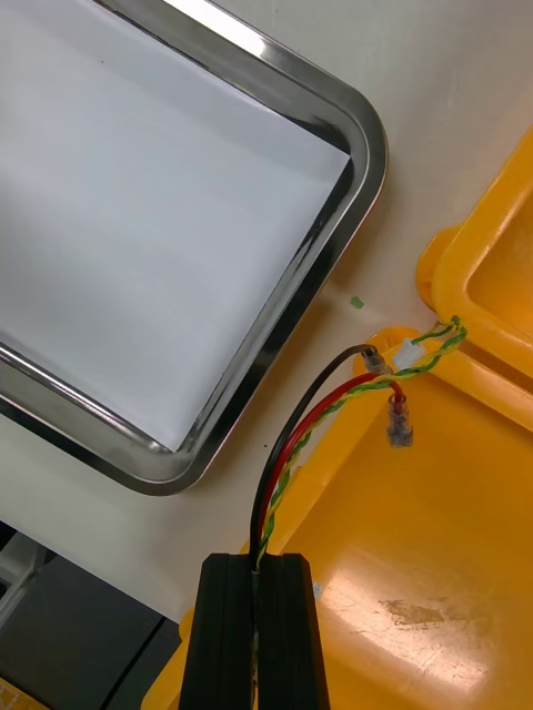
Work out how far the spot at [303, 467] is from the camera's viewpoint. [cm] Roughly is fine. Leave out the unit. 22
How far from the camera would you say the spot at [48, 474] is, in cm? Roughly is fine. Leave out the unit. 32
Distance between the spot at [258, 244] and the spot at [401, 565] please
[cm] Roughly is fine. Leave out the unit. 24
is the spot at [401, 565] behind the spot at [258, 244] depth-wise yes
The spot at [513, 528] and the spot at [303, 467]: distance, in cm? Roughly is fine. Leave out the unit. 17
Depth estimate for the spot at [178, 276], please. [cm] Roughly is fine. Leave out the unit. 27
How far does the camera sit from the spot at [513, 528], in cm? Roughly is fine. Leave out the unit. 29
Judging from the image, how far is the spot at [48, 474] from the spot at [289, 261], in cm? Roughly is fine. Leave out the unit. 23
